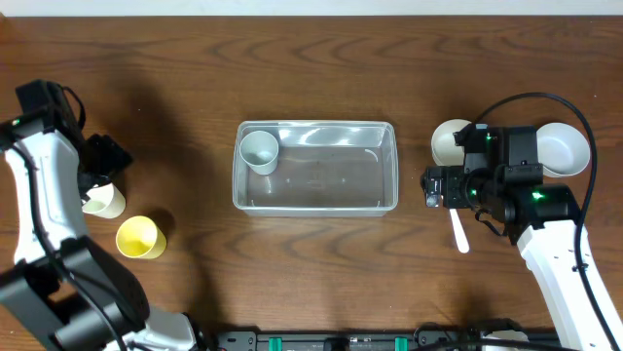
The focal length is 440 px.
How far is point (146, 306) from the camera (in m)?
0.498
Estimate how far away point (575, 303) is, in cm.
45.2
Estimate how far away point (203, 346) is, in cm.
70.2
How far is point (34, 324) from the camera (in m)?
0.424
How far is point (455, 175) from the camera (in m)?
0.692
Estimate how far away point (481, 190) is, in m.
0.639
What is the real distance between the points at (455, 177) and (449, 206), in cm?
4.5
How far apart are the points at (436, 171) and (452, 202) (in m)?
0.054
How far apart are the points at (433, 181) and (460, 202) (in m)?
0.052
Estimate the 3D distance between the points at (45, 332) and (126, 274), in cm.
9.0
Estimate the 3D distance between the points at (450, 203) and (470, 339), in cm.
22.0
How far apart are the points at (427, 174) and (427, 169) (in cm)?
0.8
